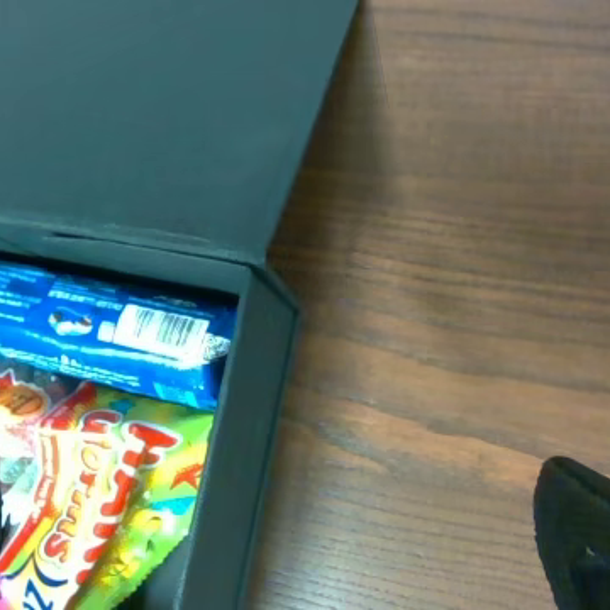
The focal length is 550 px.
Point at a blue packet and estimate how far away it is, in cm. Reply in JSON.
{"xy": [126, 338], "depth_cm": 21.2}
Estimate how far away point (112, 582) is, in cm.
22.1
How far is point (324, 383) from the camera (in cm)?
24.0
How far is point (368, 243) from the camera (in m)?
0.247
